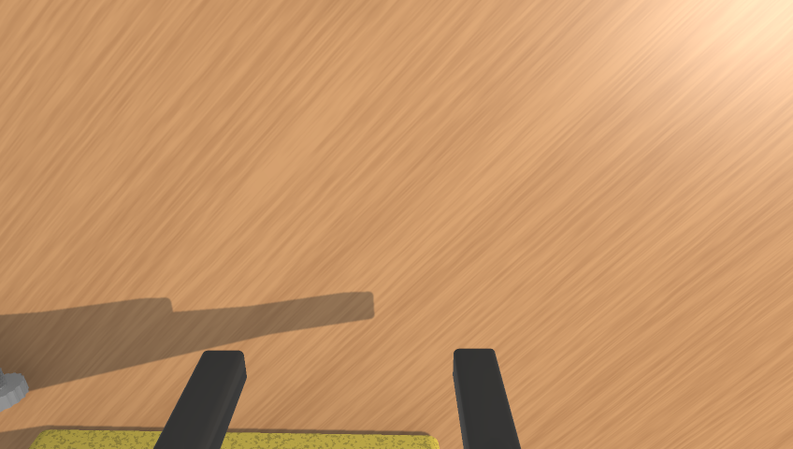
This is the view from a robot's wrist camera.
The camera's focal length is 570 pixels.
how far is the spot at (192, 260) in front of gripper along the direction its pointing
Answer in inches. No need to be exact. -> ~1 inch
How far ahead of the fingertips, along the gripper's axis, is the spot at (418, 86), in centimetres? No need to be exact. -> ~3 centimetres
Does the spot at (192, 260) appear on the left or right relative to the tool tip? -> left
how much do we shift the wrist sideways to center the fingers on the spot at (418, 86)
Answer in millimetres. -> right by 15 millimetres
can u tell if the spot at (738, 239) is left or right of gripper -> right
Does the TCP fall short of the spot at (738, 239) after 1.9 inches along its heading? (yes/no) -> no
